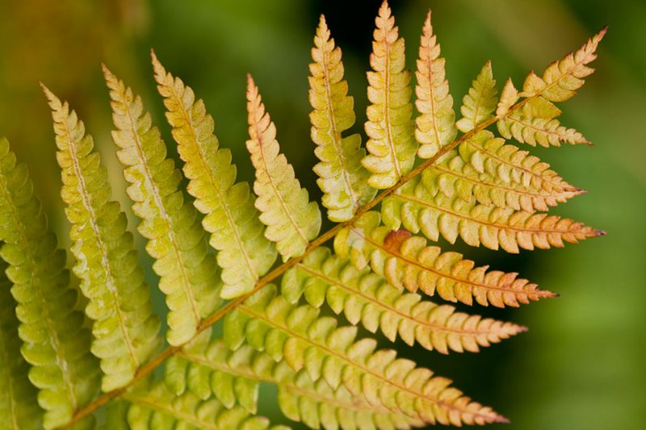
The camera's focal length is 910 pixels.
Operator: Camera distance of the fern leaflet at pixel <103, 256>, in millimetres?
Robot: 158 mm
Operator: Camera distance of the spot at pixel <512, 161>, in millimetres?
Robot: 154 mm
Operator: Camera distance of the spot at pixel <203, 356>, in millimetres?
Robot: 166 mm
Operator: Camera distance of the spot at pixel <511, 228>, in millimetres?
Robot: 153 mm
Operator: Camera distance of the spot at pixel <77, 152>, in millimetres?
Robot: 153 mm
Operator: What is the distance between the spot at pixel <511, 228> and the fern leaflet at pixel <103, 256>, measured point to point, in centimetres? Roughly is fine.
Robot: 7 cm
